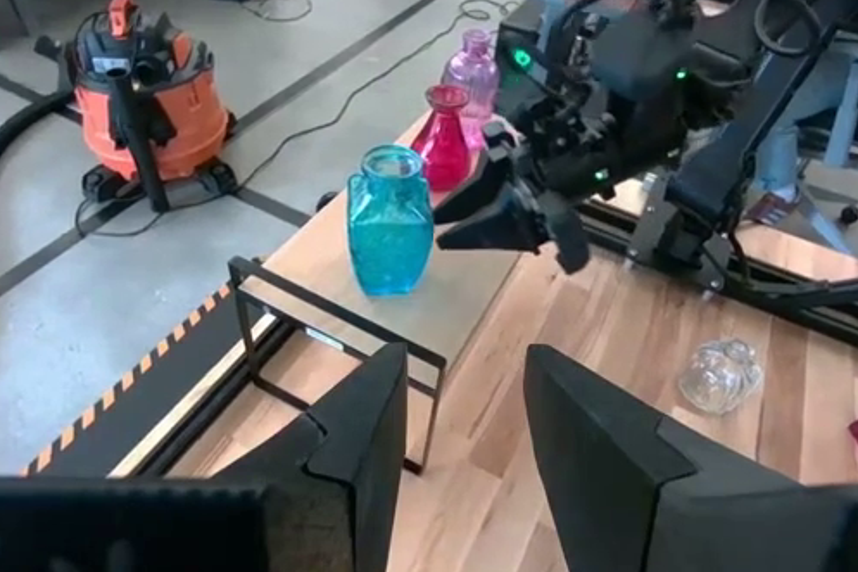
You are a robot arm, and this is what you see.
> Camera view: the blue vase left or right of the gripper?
left
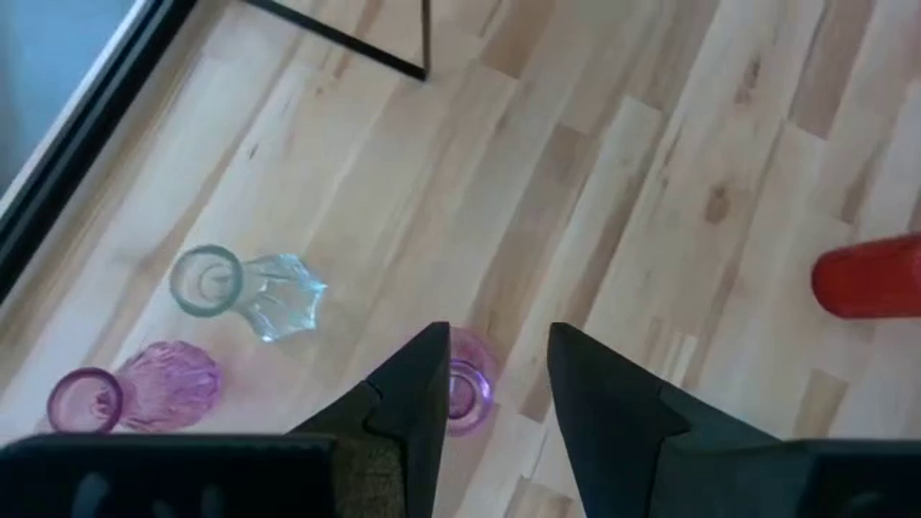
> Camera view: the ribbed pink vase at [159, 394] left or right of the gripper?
left
